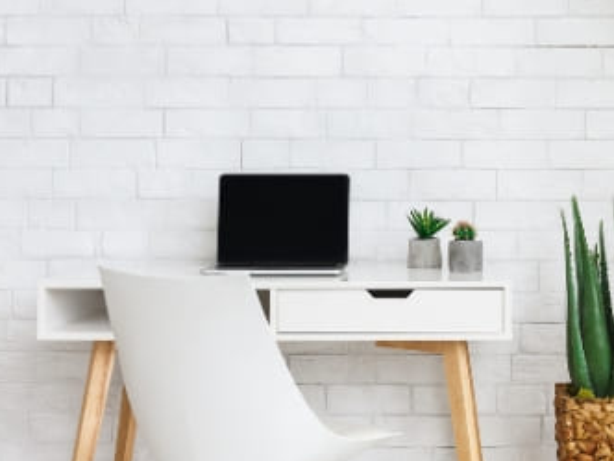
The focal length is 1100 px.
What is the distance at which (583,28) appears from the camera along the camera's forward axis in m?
2.82

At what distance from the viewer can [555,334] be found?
2824mm

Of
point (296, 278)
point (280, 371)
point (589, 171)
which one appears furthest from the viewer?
point (589, 171)

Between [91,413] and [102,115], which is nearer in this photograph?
[91,413]

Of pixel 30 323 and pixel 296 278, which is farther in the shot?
pixel 30 323

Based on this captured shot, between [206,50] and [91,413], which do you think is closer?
[91,413]

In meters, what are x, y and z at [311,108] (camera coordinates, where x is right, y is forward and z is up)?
(0.01, 2.91, 0.32)

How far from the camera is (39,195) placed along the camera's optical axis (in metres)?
2.99

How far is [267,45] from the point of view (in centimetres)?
293

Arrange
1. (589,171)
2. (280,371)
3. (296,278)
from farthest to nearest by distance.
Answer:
(589,171)
(296,278)
(280,371)

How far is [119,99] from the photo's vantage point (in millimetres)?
2969

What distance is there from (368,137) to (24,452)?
1.23 metres

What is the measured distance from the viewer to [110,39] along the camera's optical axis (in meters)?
2.97

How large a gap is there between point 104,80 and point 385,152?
756mm

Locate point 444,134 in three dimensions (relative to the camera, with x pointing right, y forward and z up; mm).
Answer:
(360, 2865, 251)

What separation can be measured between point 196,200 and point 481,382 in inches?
34.8

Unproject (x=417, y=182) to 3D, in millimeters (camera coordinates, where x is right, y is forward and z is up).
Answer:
(288, 2871, 126)

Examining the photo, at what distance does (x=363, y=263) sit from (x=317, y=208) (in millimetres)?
225

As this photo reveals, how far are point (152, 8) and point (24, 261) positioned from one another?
74 centimetres

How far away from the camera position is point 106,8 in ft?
9.75

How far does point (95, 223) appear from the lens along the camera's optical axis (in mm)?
2970

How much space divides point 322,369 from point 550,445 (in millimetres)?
632

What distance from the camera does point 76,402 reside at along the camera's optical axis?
2.99 meters
